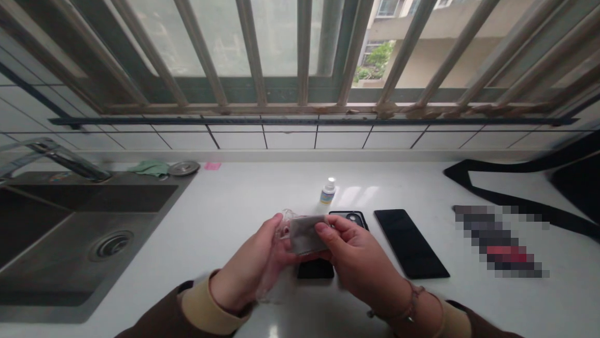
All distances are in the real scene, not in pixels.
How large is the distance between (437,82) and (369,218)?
0.435 meters

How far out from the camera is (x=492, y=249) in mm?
340

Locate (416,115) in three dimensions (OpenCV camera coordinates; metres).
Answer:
(0.296, -0.181, 0.430)

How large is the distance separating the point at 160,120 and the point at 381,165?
2.112 feet

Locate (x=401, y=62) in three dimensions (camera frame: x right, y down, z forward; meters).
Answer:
(0.209, -0.290, 0.348)

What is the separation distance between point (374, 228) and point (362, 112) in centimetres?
36.4

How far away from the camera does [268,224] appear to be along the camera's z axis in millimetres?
240

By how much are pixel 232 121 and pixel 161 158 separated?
0.304 metres

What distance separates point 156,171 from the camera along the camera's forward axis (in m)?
0.486

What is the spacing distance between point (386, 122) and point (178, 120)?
550 millimetres

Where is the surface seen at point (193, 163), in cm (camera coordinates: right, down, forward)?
(-33.6, -2.1, 51.7)

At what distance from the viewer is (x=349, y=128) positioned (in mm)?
464

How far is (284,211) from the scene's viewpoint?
10.86 inches

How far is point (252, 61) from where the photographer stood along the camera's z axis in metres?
0.340

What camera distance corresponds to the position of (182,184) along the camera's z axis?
45.6 cm

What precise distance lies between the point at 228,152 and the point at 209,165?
0.088 meters

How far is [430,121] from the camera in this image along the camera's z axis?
1.480ft

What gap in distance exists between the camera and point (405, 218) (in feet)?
1.235
